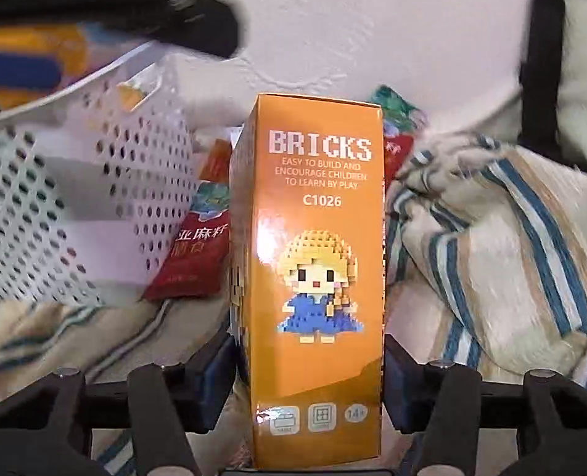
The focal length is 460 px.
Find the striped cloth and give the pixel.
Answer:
(528, 254)

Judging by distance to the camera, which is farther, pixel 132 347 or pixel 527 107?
pixel 527 107

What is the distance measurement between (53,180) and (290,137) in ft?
0.725

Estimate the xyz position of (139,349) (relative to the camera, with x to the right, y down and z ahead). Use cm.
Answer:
(-10.8, 7.7, 30.1)

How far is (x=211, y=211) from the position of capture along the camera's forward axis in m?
0.401

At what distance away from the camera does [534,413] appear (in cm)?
7.0

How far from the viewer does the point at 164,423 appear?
0.072 m

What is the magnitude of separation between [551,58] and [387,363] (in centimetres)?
45.1

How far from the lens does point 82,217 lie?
289mm

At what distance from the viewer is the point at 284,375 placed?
0.334ft

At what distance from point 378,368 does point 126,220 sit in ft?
0.842

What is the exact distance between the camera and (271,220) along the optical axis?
0.338 ft

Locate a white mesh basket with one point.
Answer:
(47,217)

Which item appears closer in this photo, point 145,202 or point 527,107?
point 145,202

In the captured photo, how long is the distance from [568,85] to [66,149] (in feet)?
1.414

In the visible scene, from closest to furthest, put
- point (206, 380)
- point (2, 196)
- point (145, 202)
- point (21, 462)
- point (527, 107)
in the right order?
point (21, 462) < point (206, 380) < point (2, 196) < point (145, 202) < point (527, 107)

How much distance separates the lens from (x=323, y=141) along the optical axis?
0.349ft

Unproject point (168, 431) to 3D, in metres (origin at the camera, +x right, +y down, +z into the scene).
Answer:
(-0.021, 0.032, 0.070)

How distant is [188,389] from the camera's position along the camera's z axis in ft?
0.305
